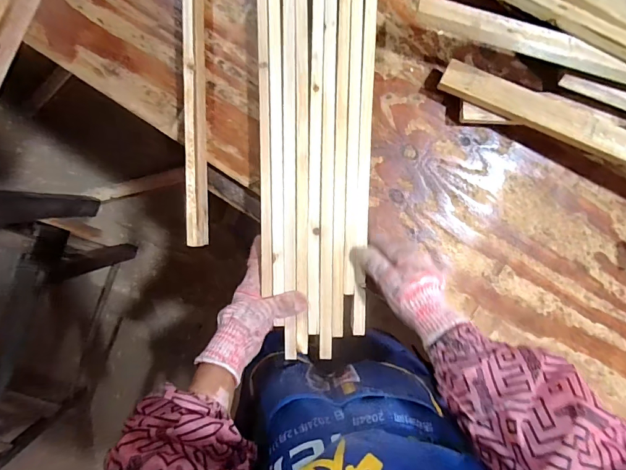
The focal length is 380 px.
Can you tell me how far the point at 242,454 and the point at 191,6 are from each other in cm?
50.9

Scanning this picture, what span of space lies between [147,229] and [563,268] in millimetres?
1091

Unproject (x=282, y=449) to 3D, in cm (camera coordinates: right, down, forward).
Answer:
(-3.1, 22.3, 40.5)

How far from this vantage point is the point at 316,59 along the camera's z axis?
47.2 cm

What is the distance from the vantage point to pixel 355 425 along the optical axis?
0.402m

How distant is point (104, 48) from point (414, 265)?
490 mm

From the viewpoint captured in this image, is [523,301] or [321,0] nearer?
[321,0]

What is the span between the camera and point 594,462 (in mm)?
280

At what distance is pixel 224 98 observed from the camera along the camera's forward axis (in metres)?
0.515

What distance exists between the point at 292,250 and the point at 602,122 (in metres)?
0.415

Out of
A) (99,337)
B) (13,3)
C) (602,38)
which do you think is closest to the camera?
(602,38)

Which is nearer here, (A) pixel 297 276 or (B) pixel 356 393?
(B) pixel 356 393

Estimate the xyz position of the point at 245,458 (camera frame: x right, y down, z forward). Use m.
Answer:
(-0.065, 0.217, 0.380)

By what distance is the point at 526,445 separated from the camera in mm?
304

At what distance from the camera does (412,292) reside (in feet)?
1.364

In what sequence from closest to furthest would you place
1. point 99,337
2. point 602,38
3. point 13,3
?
point 602,38 < point 13,3 < point 99,337

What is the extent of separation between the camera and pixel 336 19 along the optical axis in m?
0.468

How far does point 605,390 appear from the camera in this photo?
52.8cm

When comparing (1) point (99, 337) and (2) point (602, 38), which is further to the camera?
(1) point (99, 337)

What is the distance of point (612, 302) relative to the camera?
522 millimetres

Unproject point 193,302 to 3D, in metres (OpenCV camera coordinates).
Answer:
(-0.392, 0.219, 1.279)

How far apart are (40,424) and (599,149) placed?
1.360 meters

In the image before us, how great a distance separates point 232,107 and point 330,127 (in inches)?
5.53
